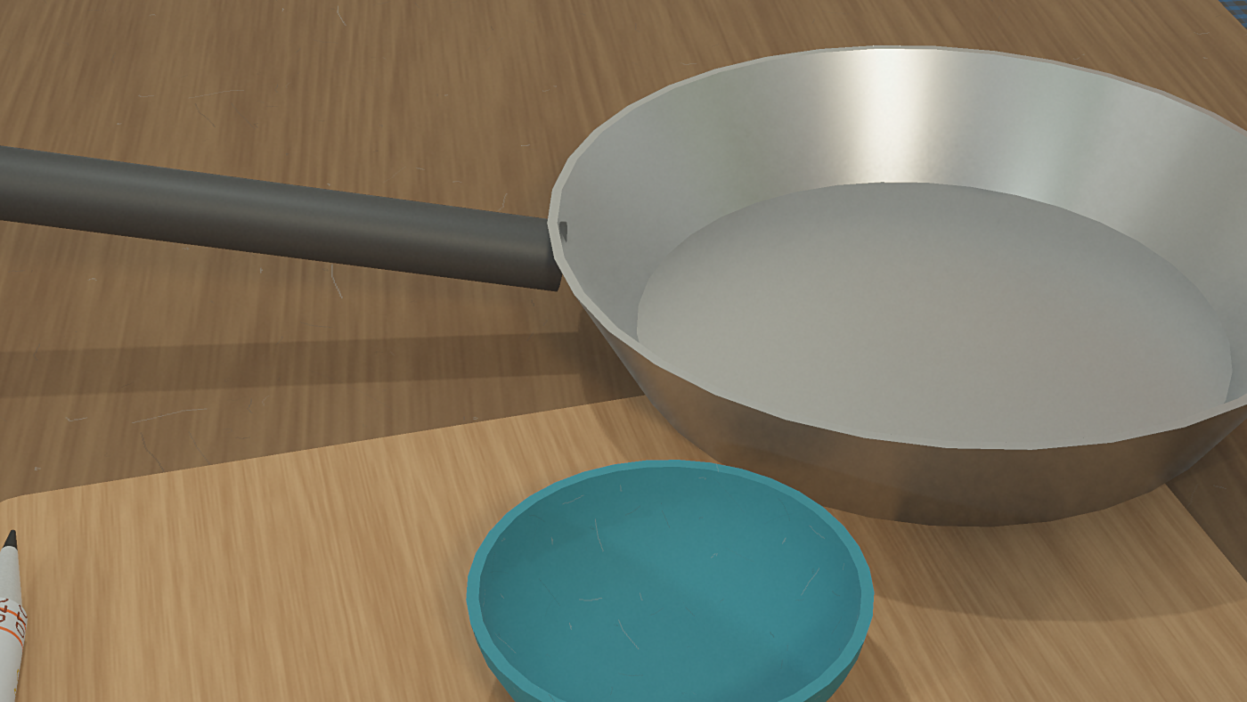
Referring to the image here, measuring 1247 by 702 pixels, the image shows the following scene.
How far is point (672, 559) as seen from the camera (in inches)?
18.70

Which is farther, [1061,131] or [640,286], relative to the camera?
[1061,131]

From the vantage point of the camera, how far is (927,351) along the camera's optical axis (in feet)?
1.851

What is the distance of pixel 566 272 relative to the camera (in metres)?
0.526

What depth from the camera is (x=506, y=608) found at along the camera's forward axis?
0.448m

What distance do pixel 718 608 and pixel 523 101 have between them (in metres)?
0.310

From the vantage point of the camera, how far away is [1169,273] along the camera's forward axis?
0.601 m

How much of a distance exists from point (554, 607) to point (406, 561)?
0.051 metres

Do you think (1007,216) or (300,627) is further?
(1007,216)

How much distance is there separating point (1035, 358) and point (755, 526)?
5.38 inches

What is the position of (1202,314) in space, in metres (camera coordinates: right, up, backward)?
(0.185, 0.012, -0.580)

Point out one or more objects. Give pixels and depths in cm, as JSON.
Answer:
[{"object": "pan", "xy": [838, 269], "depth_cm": 60.4}]

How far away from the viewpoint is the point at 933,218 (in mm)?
632

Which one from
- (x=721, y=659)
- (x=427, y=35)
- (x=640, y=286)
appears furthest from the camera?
(x=427, y=35)

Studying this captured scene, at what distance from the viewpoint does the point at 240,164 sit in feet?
2.231

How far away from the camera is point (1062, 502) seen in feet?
1.606

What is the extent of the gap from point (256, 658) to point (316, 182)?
252mm

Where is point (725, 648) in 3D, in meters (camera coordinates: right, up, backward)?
(0.026, -0.075, -0.455)
